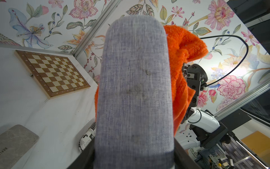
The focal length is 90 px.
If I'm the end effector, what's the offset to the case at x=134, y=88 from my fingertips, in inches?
0.0 inches to the right, 2.1 inches up and 0.1 inches back
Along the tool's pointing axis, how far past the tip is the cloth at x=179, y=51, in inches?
1.5 inches
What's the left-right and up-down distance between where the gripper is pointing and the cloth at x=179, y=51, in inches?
1.9 inches to the right and 2.8 inches up
